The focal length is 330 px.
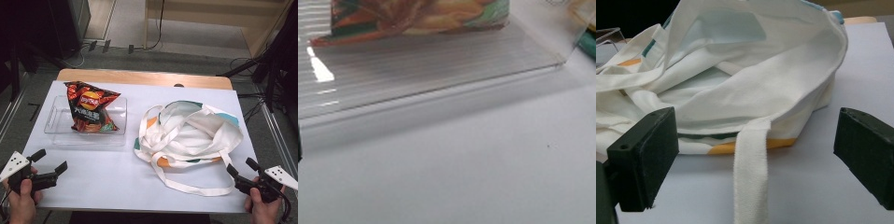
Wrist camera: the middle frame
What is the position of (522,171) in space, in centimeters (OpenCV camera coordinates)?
(4.2, 3.3, 19.2)

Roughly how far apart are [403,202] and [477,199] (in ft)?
0.125

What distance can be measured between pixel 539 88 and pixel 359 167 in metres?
0.151

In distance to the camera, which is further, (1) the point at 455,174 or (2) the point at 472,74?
(2) the point at 472,74

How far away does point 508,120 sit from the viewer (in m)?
0.219

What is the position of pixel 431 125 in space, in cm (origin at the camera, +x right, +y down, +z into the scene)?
(-0.9, 0.8, 20.0)

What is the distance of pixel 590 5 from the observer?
0.249m

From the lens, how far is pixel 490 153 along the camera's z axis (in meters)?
0.195

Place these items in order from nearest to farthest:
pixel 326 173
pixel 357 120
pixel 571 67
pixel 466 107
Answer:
pixel 326 173 → pixel 357 120 → pixel 466 107 → pixel 571 67

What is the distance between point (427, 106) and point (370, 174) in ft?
0.205

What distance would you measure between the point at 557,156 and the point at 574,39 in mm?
111

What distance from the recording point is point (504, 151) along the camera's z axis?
0.652ft

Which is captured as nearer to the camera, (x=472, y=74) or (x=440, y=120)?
(x=440, y=120)

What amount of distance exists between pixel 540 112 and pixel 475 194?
0.089 meters

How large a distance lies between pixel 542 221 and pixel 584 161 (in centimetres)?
5.8

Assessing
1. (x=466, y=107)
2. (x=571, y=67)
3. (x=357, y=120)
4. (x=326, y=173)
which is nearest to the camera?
(x=326, y=173)

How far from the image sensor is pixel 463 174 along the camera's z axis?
180 millimetres

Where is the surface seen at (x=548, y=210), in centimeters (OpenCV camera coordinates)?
(5.2, 5.1, 17.8)

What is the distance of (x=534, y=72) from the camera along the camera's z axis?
0.885 feet

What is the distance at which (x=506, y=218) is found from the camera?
16.8cm

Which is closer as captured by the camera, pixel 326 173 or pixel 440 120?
pixel 326 173

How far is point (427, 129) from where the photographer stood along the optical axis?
0.197 meters

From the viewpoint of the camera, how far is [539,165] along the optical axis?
0.198 meters
